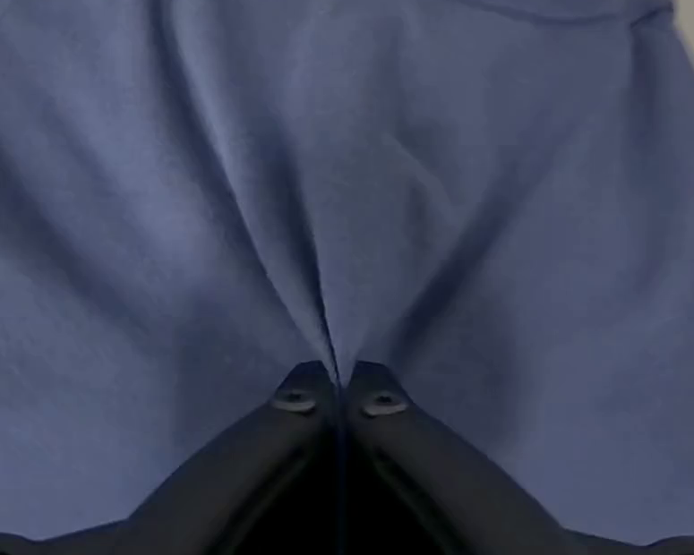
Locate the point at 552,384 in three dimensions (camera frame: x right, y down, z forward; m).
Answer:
(0.064, 0.036, 0.153)

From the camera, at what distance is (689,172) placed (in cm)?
17.5

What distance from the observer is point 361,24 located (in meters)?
0.173

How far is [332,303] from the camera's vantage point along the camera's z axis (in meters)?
0.148

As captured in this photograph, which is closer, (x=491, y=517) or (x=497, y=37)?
(x=491, y=517)

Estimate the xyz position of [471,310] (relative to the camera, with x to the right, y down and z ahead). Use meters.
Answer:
(0.039, 0.011, 0.157)

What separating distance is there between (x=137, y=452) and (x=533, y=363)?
121 millimetres

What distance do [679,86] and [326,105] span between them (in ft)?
0.529

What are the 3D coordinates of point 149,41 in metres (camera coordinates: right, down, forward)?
(-0.072, -0.081, 0.158)

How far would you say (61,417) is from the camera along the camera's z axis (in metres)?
0.138

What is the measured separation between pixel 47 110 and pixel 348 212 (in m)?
0.114

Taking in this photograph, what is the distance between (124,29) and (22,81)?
0.045m

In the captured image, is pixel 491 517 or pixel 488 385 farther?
pixel 488 385

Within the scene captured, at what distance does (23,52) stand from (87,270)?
0.313ft

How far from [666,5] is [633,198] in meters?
0.116

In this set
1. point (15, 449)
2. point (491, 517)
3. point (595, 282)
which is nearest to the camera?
point (491, 517)

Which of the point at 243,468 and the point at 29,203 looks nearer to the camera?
the point at 243,468

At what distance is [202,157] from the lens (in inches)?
6.09

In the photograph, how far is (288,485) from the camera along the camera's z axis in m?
0.087

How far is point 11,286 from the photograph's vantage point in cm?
13.8

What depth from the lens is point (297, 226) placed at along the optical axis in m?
0.153

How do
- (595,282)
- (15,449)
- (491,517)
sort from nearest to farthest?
(491,517) → (15,449) → (595,282)

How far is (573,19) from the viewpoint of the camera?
0.184m
